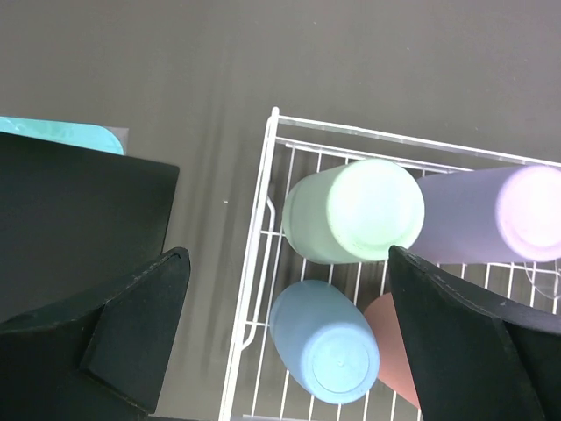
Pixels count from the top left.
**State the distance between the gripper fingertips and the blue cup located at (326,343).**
Close to 0.09 m.

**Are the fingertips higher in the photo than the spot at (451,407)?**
Yes.

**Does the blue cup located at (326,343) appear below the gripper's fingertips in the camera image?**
Yes.

